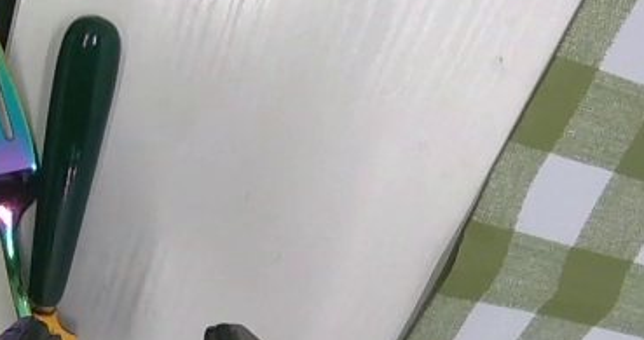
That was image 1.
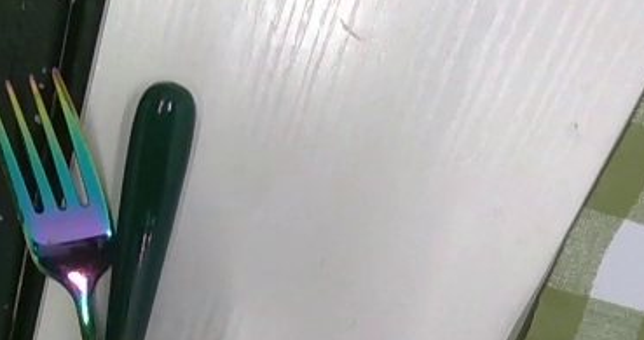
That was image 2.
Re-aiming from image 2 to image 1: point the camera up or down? down
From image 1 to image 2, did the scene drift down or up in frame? down
